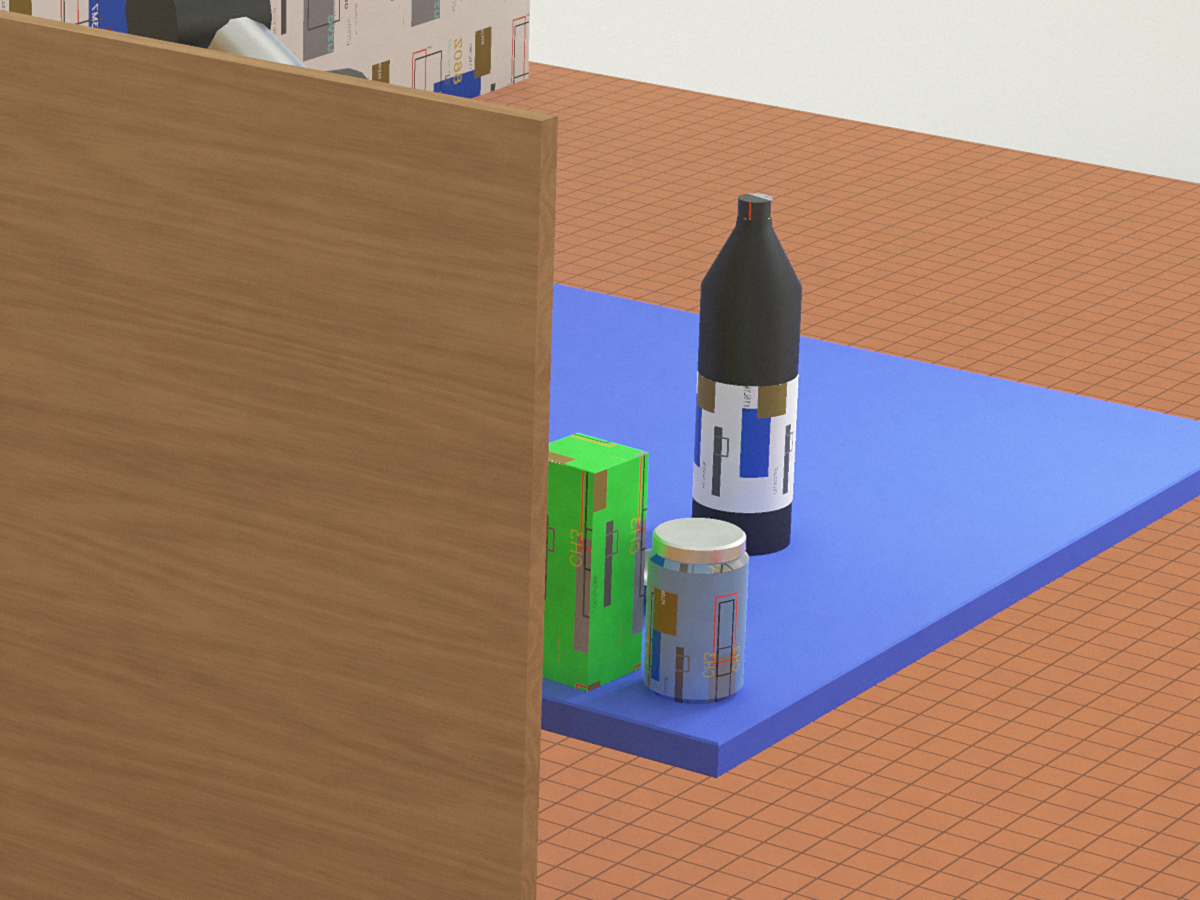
### Is it more than 7.8 feet from the camera to the bottle at 748,383? Format: JSON
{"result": true}

### Is it more than 20 feet from the camera to the jar at 696,611? Format: JSON
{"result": false}

### Is it more than 10 feet from the camera to pixel 896,698? Format: JSON
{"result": true}

### Is it more than 6.9 feet from the camera to the box at 594,561? Format: JSON
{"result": true}

### Is it more than 10 feet from the camera to pixel 631,763? Format: JSON
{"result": true}

